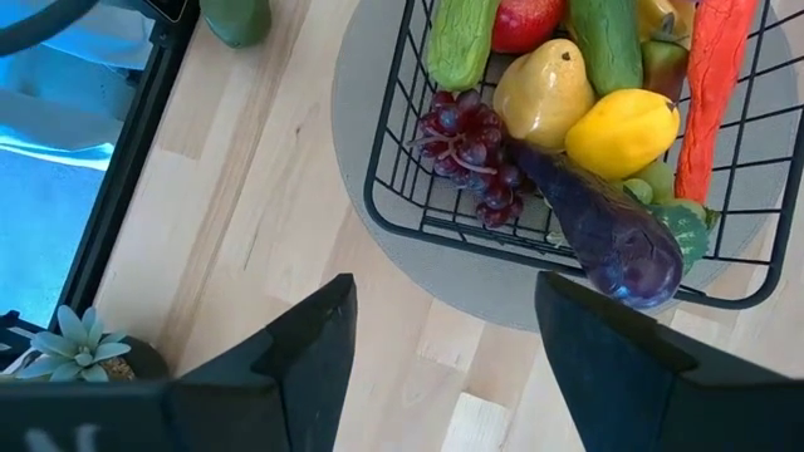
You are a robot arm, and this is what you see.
If a perception system reported the orange carrot's side relative to the gripper in the camera view with left and right swapped by a bug, which side would it report, left or right?
(A) right
(B) left
Answer:
(B)
Viewed in portrait after a clockwise quarter-turn, does the orange carrot lie toward the top or bottom?
(A) top
(B) bottom
Answer:
(B)
